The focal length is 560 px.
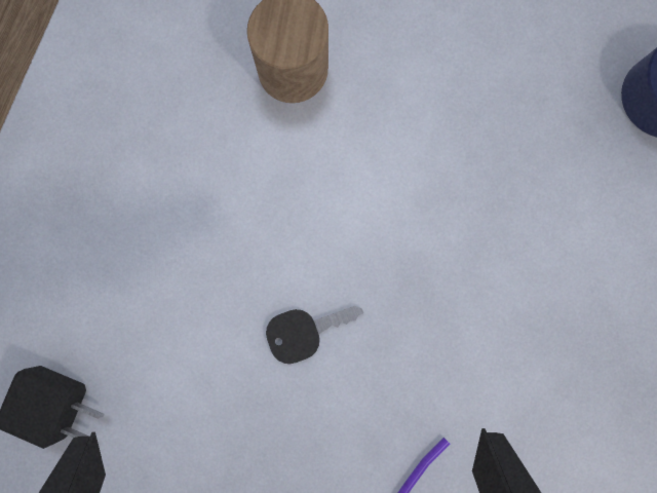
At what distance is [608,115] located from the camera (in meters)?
0.30

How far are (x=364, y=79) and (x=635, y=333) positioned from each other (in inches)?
7.38

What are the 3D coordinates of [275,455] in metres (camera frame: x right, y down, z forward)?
(-0.027, 0.104, 0.277)

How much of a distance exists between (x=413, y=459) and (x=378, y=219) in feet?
0.40

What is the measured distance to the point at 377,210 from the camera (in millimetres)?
291

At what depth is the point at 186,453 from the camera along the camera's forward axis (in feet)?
0.91

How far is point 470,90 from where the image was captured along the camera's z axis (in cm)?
29.9

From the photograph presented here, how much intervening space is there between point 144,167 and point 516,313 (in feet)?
0.68

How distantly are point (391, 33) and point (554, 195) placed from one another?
0.397 ft

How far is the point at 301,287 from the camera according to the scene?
28.7 cm

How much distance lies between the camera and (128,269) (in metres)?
0.29

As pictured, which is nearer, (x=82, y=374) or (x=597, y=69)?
(x=82, y=374)

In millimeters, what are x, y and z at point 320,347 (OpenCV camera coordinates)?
(-4, 51, 283)

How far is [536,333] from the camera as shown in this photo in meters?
0.28

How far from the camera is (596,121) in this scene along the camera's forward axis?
29.7cm
